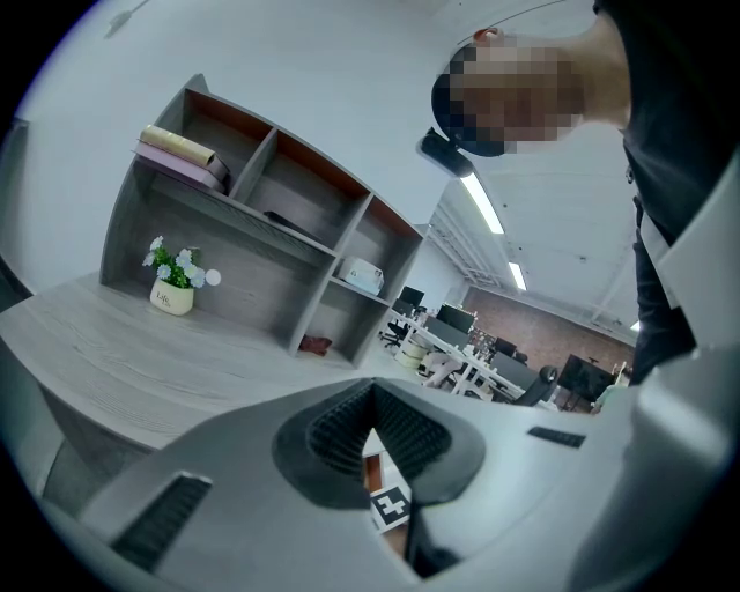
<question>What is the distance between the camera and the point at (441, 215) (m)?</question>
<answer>About 2.88 metres</answer>
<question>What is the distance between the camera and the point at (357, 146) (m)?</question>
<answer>About 0.49 metres</answer>
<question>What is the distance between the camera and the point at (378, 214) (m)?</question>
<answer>About 0.57 metres</answer>
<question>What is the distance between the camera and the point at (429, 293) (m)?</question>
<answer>About 4.51 metres</answer>
